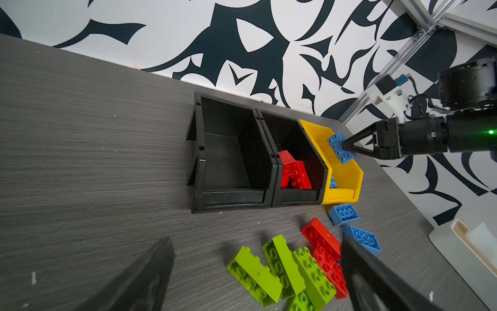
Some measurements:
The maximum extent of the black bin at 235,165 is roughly 7.5 inches.
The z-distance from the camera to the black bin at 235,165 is 13.5 inches.
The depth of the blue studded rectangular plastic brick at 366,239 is 13.1 inches.
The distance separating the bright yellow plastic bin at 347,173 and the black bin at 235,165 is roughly 10.6 inches.
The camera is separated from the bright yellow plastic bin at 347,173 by 16.2 inches.
